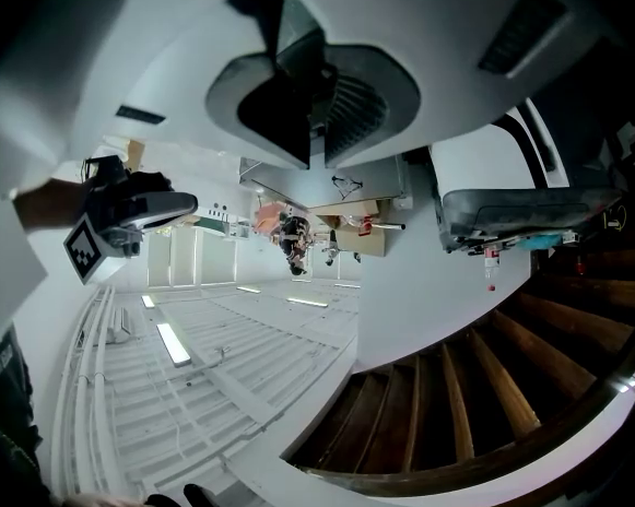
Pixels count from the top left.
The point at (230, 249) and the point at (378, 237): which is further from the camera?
point at (230, 249)
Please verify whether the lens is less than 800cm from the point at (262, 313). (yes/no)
yes
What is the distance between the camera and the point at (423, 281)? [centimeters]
147
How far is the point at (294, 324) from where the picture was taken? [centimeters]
348
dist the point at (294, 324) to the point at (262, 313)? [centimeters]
109
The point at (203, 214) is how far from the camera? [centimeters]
310
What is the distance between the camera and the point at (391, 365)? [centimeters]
145
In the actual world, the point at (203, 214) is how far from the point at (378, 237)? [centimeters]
348
